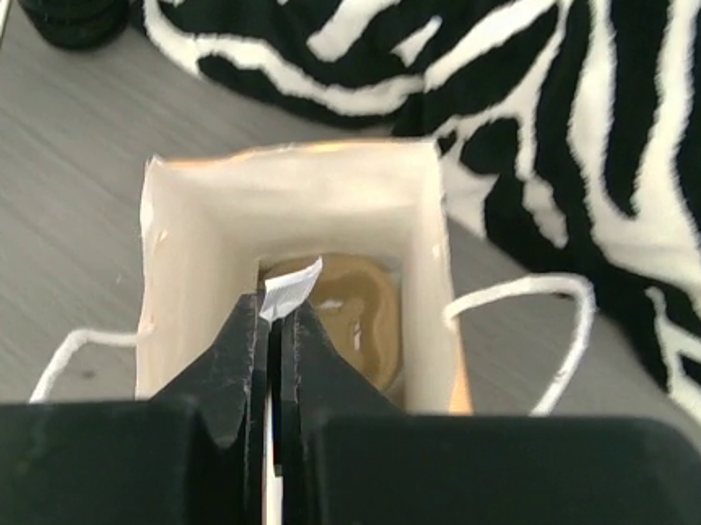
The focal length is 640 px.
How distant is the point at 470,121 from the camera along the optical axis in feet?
1.415

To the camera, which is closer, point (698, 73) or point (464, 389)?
point (464, 389)

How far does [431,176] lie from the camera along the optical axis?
245mm

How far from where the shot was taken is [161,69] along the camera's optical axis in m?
0.550

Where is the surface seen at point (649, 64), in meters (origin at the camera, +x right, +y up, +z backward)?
(0.165, 0.110, -0.362)

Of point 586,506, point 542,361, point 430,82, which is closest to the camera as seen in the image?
point 586,506

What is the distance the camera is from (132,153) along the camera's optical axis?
1.757 feet

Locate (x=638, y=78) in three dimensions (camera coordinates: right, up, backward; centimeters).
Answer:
(16.1, 10.3, -36.6)

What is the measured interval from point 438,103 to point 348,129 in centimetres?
11.1

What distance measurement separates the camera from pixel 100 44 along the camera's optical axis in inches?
21.38

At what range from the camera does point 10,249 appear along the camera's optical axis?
522 millimetres

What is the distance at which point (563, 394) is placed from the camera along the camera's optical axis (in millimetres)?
488

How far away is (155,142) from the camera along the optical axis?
0.537 metres

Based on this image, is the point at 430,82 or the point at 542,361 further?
the point at 542,361

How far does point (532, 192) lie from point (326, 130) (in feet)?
0.593

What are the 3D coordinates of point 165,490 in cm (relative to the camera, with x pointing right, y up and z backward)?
(-1.1, -1.3, -3.7)

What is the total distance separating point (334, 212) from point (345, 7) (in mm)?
179

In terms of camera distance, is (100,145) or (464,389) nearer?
(464,389)

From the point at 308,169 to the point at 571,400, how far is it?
0.319m

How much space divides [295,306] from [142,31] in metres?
0.504

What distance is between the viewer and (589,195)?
1.333 feet

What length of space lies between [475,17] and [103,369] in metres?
0.379

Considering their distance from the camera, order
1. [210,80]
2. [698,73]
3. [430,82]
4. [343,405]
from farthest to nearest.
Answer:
[210,80] → [430,82] → [698,73] → [343,405]
